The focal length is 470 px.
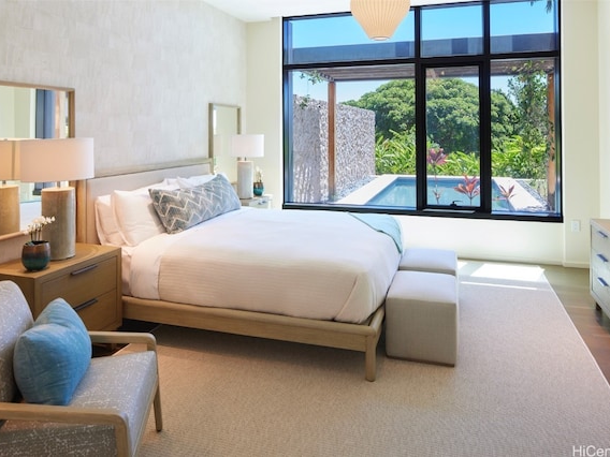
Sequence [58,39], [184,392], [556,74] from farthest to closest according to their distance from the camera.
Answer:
1. [556,74]
2. [58,39]
3. [184,392]

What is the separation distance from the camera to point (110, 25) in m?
3.57

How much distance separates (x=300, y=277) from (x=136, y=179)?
6.20 feet

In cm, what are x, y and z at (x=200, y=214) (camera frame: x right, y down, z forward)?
(-84, -12, 378)

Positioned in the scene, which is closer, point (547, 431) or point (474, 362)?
point (547, 431)

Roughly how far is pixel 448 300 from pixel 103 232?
2405 mm

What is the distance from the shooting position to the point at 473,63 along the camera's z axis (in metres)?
5.12

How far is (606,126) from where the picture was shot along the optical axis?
14.5ft

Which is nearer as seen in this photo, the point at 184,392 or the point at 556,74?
the point at 184,392

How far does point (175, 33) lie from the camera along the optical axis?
4387mm

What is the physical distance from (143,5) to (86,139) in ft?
5.75

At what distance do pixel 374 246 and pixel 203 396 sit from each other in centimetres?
142

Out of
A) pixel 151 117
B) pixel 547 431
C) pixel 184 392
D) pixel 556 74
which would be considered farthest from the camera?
pixel 556 74

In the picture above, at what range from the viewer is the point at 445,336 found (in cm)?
271

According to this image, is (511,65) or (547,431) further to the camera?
(511,65)

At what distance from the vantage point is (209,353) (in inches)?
118

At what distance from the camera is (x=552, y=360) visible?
276 centimetres

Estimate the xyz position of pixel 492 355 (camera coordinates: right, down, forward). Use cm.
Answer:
(115, 78, 286)

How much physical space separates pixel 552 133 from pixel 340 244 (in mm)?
3222

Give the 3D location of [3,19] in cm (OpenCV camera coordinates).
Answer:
(-170, -118, 271)

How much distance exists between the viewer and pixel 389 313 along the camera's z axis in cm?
280

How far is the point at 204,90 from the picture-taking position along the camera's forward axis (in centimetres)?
494

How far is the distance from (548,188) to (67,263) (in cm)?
468
